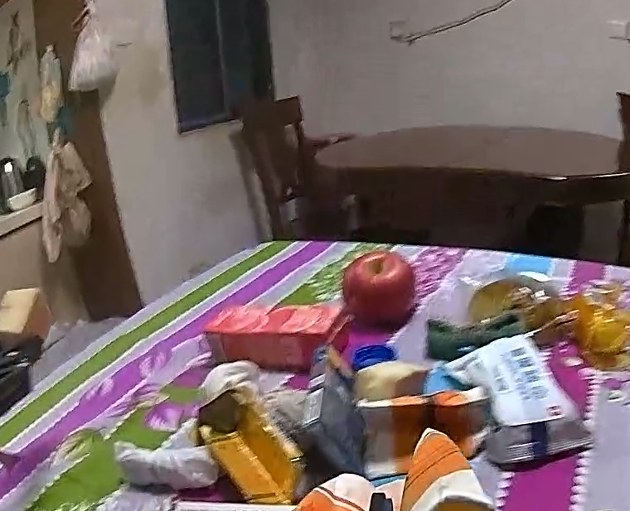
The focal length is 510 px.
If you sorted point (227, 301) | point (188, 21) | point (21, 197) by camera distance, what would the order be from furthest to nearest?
point (188, 21)
point (21, 197)
point (227, 301)

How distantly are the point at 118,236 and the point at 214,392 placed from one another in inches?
57.55

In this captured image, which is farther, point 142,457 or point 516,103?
point 516,103

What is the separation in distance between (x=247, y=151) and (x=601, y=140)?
1499 mm

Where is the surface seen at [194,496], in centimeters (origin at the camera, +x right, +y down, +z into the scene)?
(-8.9, 15.9, 31.5)

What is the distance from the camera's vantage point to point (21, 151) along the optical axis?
72.38 inches

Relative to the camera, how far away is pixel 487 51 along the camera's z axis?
7.101 ft

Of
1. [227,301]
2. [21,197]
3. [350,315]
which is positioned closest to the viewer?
[350,315]

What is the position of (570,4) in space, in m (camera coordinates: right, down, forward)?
(1.049, -1.212, 1.899)

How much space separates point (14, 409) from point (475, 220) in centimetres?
118.5

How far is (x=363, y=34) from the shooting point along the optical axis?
243.3 cm

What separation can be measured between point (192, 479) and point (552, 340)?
0.334 metres

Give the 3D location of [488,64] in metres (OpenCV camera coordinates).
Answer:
(0.753, -0.935, 2.181)

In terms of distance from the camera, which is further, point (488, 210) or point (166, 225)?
point (166, 225)

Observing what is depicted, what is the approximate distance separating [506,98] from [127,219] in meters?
1.693

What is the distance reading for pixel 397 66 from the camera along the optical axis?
240.0 centimetres

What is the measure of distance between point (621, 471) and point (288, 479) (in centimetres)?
21.9

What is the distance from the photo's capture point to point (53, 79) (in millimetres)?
1520

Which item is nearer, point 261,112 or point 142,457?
point 142,457

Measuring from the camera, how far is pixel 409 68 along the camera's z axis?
2.378 metres

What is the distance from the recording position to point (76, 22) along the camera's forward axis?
1445mm

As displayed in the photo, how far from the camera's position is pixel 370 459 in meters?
0.320

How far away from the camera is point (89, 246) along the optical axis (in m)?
1.755
